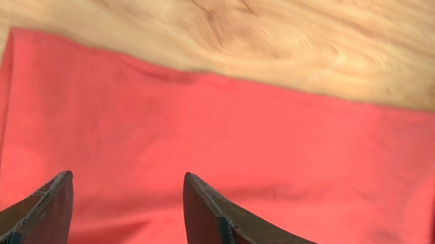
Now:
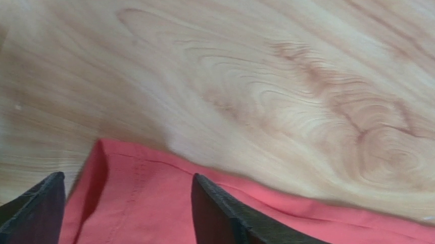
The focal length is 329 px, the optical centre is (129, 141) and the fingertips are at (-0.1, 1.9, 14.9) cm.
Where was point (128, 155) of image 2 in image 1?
[35, 37]
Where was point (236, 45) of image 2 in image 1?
out of view
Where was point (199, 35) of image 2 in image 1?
out of view
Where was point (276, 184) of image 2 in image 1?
[153, 56]
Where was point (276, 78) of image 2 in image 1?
out of view
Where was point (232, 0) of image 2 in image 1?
out of view
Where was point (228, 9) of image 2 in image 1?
out of view
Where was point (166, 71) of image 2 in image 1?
out of view
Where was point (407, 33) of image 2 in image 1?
out of view
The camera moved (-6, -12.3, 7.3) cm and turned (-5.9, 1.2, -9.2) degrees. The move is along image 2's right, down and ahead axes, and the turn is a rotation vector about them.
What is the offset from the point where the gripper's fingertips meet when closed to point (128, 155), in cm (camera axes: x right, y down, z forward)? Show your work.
Match in image 1: (35, 37)
Lens distortion: small
Corrected for the turn = (35, 37) rotated by (5.9, -1.2, 9.2) degrees = (45, -17)
Disparity in y = -17 - 155 = -172 px
Pixels from centre = -17 - 141 = -158 px
Depth = (focal length * move down - pixels from centre * move ahead) / disparity = (329 * (-12.3) - (-158) * 7.3) / (-172) = (-4046.7 - (-1153.4)) / (-172) = -2893.3 / (-172) = 16.8 cm
Right of the camera = (x - centre x) * depth / focal length = (128 - 129) * 16.8 / 329 = -0.1 cm
Down from the camera = (y - centre y) * depth / focal length = (155 - 141) * 16.8 / 329 = 0.7 cm
Offset = (right, down, depth) - fingertips = (-0.1, 0.7, 16.8) - (-0.1, 1.9, 14.9) = (0.0, -1.2, 1.9) cm
Would closing now pinch that exact spot? no
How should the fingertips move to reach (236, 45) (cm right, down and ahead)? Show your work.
Match in image 1: out of view, so can't triangulate
Depth by eye ≈ 16.2 cm
Right of the camera = (x - centre x) * depth / focal length = (236 - 129) * 16.2 / 329 = 5.3 cm
Down from the camera = (y - centre y) * depth / focal length = (45 - 141) * 16.2 / 329 = -4.7 cm
Offset = (right, down, depth) - fingertips = (5.3, -4.7, 16.2) - (-0.1, 1.9, 14.9) = (5.4, -6.6, 1.3) cm
Would closing now pinch that exact spot? no
